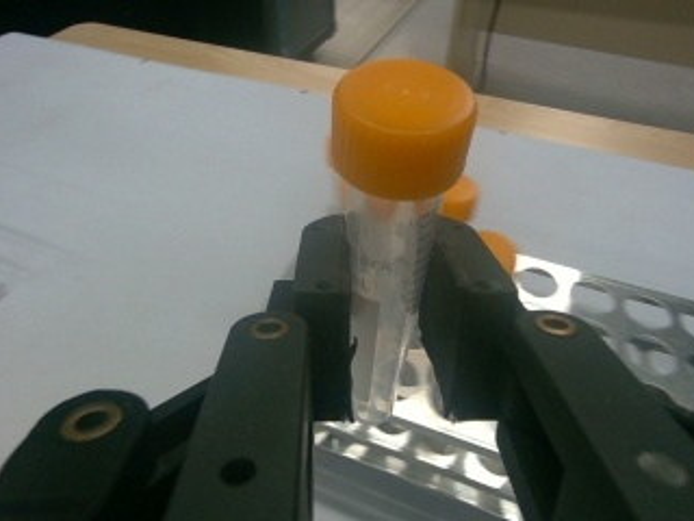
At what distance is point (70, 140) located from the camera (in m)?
0.424

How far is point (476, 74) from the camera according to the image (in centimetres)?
156.7

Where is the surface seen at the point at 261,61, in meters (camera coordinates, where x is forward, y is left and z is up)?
(0.574, 0.104, 0.242)

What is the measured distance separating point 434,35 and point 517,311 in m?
2.514

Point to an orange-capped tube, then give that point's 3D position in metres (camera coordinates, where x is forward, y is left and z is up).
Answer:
[402,140], at (0.057, -0.007, 0.015)

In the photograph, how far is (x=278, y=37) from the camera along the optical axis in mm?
1647

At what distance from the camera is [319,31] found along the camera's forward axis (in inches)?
77.37

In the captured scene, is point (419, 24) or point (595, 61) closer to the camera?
point (595, 61)

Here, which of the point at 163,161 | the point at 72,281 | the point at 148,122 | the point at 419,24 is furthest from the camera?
the point at 419,24

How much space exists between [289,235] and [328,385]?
265mm

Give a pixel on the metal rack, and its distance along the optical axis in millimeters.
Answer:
(651, 335), 193 millimeters

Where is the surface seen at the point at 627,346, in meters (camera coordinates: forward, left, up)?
(0.190, -0.114, -0.035)

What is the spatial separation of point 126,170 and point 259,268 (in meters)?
0.165

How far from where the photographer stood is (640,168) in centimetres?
39.4

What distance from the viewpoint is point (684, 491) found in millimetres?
44

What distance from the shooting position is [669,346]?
0.623ft

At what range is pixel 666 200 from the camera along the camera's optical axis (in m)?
0.367

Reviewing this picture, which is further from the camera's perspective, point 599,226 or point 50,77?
point 50,77

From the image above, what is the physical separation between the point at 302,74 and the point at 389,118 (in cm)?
53.4
